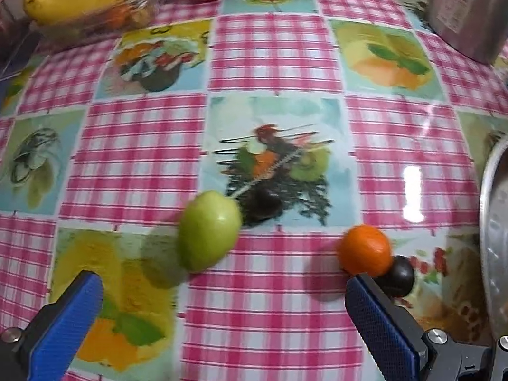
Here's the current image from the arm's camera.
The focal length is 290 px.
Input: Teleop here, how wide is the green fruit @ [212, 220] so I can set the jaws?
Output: Just about 0.037 meters.
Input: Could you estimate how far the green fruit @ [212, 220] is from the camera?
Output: Maybe 0.175 meters.
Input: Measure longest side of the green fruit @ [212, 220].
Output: My estimate is 0.052 meters.
